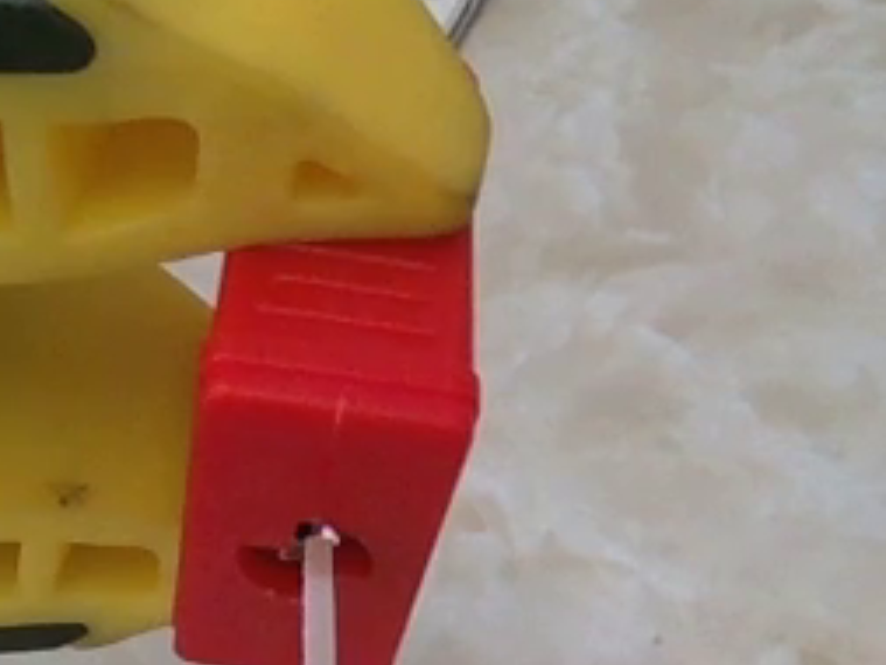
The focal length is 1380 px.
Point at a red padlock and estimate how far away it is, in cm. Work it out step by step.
Location: (330, 453)
Endpoints: (195, 434), (463, 464)
Size in pixels = sqrt((463 - 195)^2 + (464 - 434)^2) = 270 px
True size: about 2.0 cm
Distance = focal length * true size / size in pixels = 1380 * 2.0 / 270 = 10.2 cm
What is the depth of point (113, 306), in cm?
14.7
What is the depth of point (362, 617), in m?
0.12
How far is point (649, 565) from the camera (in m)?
0.34
